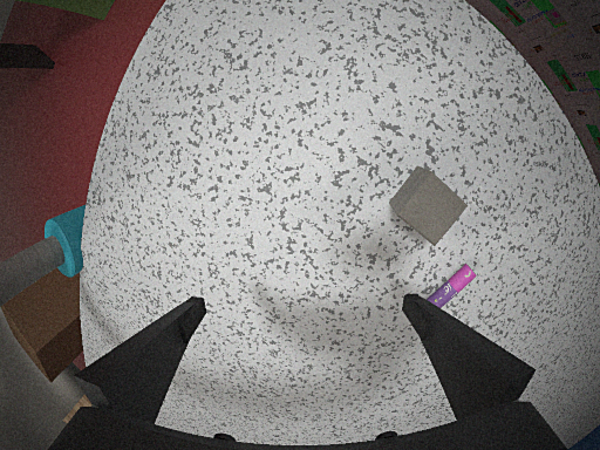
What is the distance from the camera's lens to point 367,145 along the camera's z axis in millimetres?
161

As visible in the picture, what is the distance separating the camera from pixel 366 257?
18.8cm

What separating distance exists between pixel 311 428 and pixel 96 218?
15.94 inches

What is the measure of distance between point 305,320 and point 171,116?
0.210m

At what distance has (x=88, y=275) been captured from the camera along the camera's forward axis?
27.0 cm

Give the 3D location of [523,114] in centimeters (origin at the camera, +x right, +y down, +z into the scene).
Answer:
(17.0, -8.5, 12.7)

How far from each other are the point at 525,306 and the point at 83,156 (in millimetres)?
1838

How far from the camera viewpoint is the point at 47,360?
0.539m

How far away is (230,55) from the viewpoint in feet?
0.504

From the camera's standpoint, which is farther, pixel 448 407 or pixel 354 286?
pixel 448 407

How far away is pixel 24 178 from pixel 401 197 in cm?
289.0

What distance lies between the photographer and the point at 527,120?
5.03 inches

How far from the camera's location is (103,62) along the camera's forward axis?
2.890ft

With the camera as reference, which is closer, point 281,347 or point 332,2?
point 332,2

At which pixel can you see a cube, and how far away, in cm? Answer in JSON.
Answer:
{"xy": [427, 204], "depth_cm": 13.5}

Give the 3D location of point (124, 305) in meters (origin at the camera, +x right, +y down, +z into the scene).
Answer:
(-0.231, 0.106, 0.269)

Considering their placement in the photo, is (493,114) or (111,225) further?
(111,225)

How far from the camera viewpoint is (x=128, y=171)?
200 millimetres

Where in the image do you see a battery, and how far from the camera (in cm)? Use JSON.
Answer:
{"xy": [452, 286], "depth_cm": 17.0}
